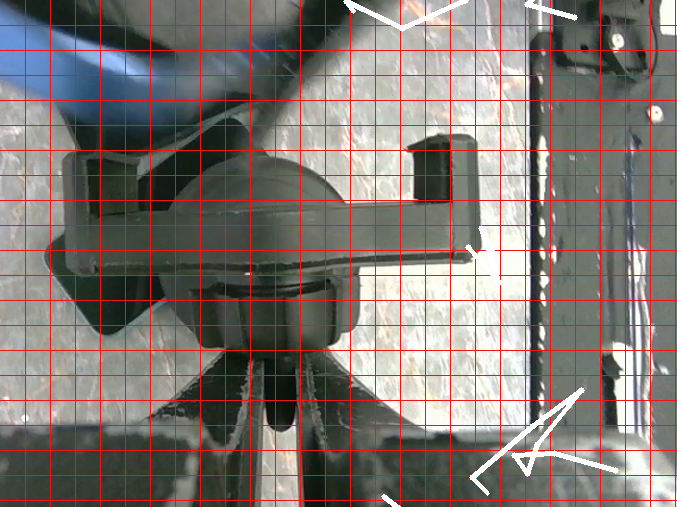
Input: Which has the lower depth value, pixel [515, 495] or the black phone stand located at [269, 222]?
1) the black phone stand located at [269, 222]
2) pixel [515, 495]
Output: 2
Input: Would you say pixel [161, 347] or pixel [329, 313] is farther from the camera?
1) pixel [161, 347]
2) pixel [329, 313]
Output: 1
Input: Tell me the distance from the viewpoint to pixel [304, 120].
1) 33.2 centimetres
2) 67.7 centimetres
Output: 1
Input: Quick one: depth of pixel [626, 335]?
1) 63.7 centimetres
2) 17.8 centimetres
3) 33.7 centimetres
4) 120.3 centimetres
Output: 3
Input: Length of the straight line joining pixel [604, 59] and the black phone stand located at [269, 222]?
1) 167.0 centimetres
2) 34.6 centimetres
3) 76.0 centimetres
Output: 2
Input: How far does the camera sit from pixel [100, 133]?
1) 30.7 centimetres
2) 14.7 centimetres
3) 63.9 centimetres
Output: 1
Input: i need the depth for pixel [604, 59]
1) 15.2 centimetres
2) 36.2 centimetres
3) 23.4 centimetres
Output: 2
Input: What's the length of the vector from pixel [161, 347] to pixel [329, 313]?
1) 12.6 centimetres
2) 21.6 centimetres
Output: 2
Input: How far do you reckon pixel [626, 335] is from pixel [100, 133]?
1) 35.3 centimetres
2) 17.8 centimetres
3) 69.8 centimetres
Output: 1
